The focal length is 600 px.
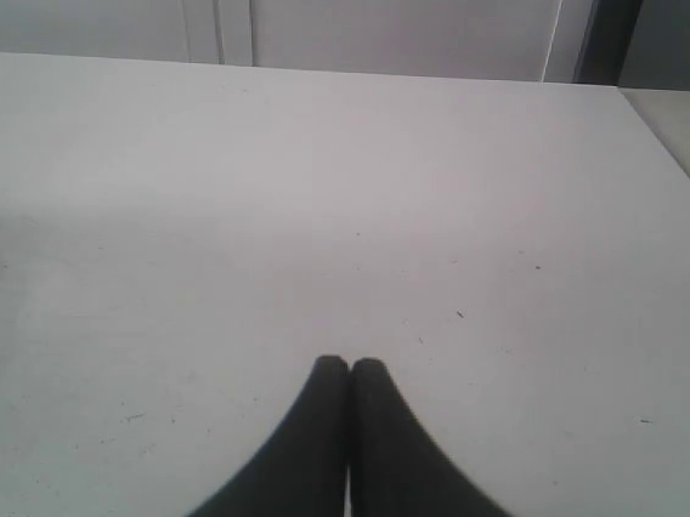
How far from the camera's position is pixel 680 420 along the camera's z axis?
31.5cm

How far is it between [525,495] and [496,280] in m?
0.155

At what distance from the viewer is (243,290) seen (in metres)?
0.385

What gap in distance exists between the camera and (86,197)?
1.526ft

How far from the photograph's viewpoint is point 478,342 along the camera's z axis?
35.4 centimetres

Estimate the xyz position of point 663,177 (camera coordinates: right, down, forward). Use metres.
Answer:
(0.275, -0.070, 0.518)

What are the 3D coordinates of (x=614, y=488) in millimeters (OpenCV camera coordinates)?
(125, 107, 283)

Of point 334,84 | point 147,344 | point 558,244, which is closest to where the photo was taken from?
point 147,344

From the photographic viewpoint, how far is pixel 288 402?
0.316 m

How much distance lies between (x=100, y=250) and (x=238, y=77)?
0.330m

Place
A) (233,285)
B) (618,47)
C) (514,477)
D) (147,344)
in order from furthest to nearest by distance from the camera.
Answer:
(618,47), (233,285), (147,344), (514,477)

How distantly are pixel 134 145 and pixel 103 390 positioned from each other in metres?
0.283

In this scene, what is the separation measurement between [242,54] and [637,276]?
772 mm

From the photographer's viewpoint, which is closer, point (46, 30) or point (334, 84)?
point (334, 84)

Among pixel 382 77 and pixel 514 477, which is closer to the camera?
pixel 514 477

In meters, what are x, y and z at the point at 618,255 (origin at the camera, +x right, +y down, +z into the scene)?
(0.194, -0.002, 0.427)

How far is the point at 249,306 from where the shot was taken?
37.3 cm

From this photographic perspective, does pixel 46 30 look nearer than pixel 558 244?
No

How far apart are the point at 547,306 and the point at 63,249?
1.063 ft

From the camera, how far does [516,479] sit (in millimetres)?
284

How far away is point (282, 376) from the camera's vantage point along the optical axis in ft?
1.079

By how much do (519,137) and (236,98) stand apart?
0.291 m

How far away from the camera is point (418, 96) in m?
0.647
